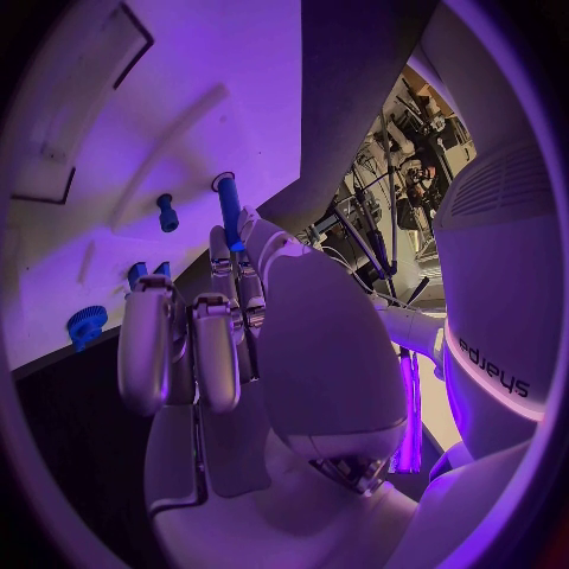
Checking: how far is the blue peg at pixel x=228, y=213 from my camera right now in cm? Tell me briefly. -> Depth: 11.6 cm.
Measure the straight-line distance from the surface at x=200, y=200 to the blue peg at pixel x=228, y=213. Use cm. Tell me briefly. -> Straight line: 3.6 cm.
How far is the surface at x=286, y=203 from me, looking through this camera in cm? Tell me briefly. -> Close to 28.4 cm.
